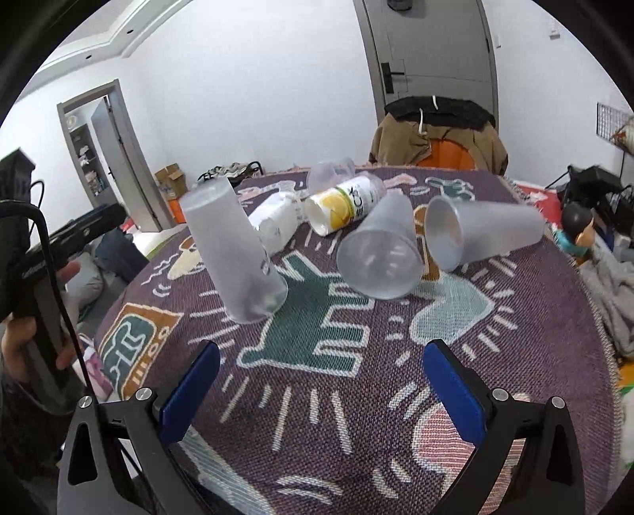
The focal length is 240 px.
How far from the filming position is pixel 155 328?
11.39 inches

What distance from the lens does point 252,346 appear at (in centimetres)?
24.6

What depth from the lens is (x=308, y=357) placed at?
224 mm

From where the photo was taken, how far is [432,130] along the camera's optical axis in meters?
0.84

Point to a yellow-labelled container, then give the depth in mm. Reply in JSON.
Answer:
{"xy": [345, 203], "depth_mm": 343}

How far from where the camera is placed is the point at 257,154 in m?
1.88

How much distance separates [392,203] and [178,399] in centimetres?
29.8

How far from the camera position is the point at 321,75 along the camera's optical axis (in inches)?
51.21

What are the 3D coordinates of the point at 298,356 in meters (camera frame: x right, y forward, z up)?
(-0.022, 0.228, -0.082)

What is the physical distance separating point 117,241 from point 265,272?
1551mm

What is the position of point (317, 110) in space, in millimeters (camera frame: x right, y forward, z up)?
(-22, 1502, 1181)

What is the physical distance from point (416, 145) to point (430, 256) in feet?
2.81

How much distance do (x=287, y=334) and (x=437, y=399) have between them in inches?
6.33

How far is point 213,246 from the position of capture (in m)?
0.22

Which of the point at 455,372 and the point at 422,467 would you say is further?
the point at 422,467

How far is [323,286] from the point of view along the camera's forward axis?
11.54 inches

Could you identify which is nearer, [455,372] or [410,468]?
[455,372]

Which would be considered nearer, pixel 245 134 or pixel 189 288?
pixel 189 288
